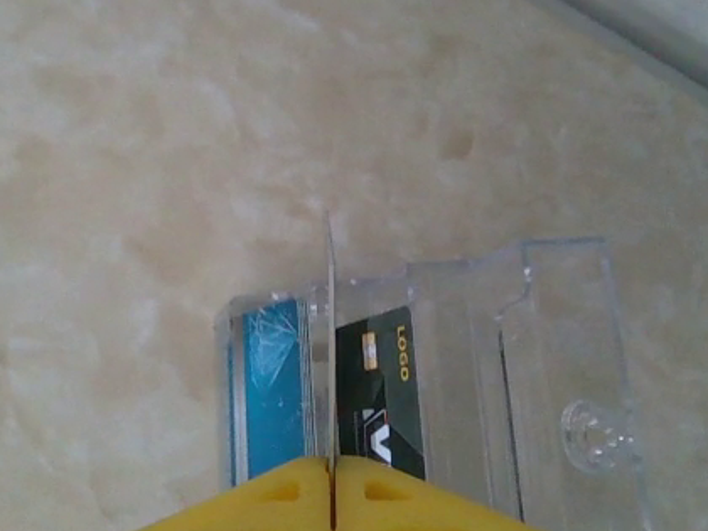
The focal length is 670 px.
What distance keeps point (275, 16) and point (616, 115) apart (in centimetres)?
15.8

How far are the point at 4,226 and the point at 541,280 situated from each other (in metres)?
0.212

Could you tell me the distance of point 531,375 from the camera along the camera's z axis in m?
0.263

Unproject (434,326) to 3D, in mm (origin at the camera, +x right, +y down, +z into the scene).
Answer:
(23, 18, 198)

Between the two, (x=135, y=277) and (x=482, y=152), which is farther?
(x=482, y=152)

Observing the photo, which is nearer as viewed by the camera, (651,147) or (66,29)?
(66,29)

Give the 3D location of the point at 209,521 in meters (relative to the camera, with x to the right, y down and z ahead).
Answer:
(-0.016, 0.028, 0.072)

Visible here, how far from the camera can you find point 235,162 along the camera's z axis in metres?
0.264

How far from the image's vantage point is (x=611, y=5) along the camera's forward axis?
1.038ft

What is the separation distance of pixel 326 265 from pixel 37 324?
10.9 centimetres

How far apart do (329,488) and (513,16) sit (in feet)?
0.901

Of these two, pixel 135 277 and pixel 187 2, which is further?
pixel 187 2

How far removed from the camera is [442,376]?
0.194m

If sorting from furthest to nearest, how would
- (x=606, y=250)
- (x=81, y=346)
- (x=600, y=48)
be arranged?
(x=600, y=48)
(x=606, y=250)
(x=81, y=346)

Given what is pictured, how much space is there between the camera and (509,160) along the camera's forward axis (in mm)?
286

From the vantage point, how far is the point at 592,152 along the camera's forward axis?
29.5 cm

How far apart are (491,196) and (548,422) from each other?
9.3 centimetres

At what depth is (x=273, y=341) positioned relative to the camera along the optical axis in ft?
0.698

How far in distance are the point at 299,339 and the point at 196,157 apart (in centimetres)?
10.0

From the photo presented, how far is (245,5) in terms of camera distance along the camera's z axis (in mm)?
280

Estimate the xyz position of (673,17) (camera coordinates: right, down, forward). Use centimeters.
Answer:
(14.9, -11.6, 31.0)

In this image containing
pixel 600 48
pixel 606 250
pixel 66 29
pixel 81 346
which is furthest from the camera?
pixel 600 48

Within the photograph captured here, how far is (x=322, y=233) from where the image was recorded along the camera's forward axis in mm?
264
